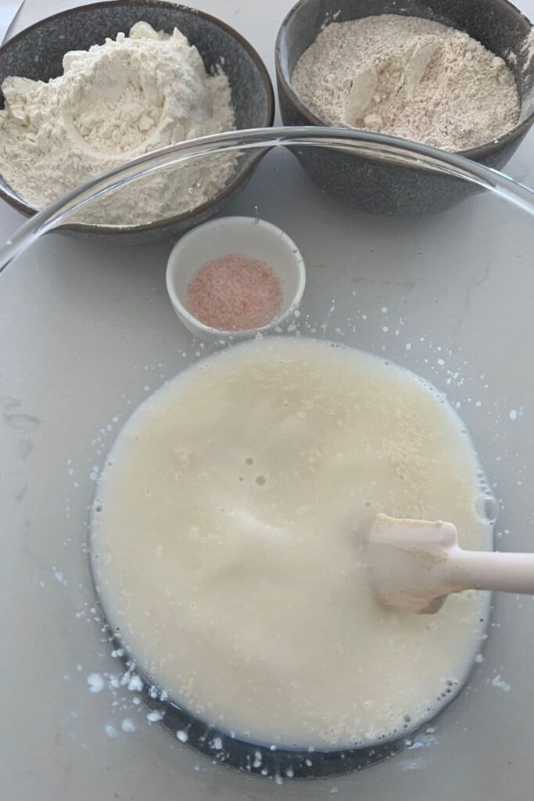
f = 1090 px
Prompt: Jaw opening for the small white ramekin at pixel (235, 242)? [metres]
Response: 0.074m.

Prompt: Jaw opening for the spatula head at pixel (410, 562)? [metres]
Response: 0.044m.

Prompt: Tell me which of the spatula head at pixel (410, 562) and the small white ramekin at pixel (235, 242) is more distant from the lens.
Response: The small white ramekin.

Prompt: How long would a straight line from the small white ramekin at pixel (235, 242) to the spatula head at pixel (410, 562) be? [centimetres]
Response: 20.3cm.

